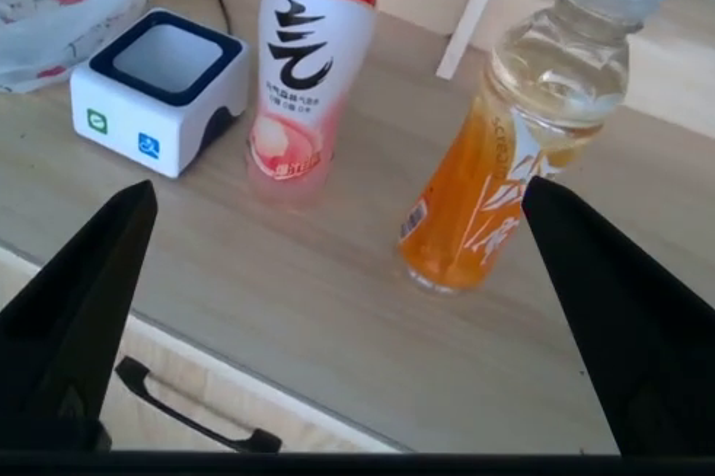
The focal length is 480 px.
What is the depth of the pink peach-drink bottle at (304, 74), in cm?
28.5
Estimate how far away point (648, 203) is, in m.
0.453
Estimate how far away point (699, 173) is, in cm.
49.4
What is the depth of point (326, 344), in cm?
30.9
